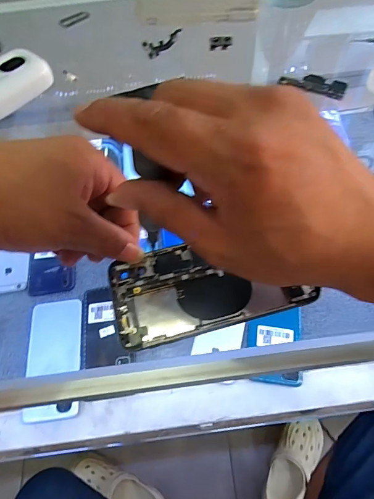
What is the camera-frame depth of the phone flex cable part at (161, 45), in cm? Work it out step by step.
Opposite edges: (142, 46), (181, 31)
Physical size across the view ≈ 4.9 cm
Size in the image = sqrt((181 - 142)^2 + (46 - 31)^2) = 42 px
Focal length ≈ 350 px
Distance = focal length * physical size / size in the image = 350 * 4.9 / 42 = 40.8 cm
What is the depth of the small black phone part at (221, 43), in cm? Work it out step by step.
Opposite edges: (209, 44), (232, 43)
Physical size across the view ≈ 2.7 cm
Size in the image = sqrt((232 - 209)^2 + (44 - 43)^2) = 23 px
Distance = focal length * physical size / size in the image = 350 * 2.7 / 23 = 41.1 cm
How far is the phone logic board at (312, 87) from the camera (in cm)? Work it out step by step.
Opposite edges: (279, 77), (345, 94)
Physical size across the view ≈ 6.9 cm
Size in the image = sqrt((345 - 279)^2 + (94 - 77)^2) = 68 px
Distance = focal length * physical size / size in the image = 350 * 6.9 / 68 = 35.5 cm
